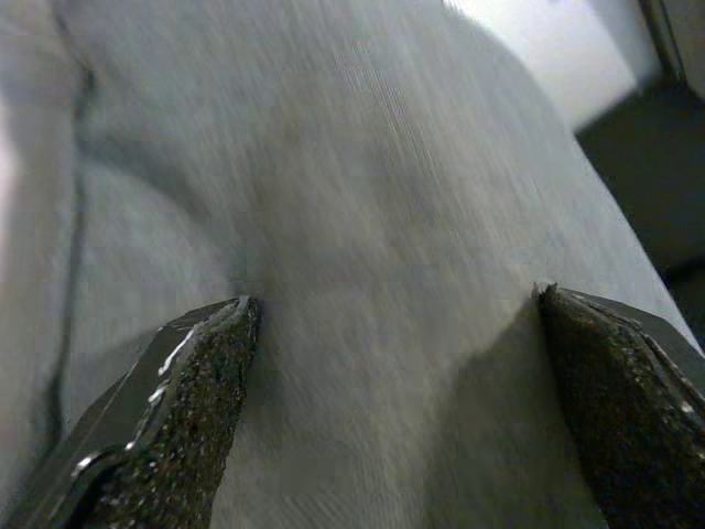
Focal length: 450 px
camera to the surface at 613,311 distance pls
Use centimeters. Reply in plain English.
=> Seen from the camera, the surface at 613,311 lies at a depth of 8.3 centimeters.
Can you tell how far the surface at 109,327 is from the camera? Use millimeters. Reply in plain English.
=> The estimated depth of the surface at 109,327 from the camera is 99 millimeters.
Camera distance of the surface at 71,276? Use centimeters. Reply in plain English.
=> Measured from the camera, the surface at 71,276 is 10.4 centimeters away.
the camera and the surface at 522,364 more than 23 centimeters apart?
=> no
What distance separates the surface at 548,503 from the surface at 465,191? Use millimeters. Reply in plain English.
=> The surface at 465,191 lies at a distance from the surface at 548,503 of about 68 millimeters.
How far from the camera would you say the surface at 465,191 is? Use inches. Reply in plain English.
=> In this image, the depth of the surface at 465,191 is roughly 4.2 inches.
